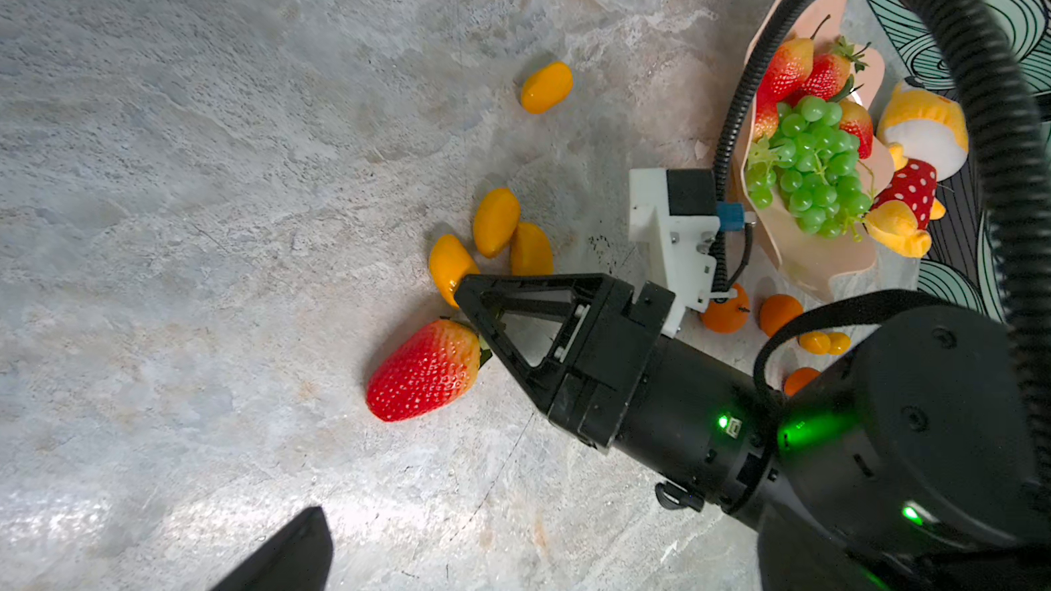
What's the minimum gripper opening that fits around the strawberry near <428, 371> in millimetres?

Approx. 36 mm.

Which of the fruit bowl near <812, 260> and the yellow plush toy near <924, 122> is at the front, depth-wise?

The fruit bowl.

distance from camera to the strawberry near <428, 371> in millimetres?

Approx. 223 mm.

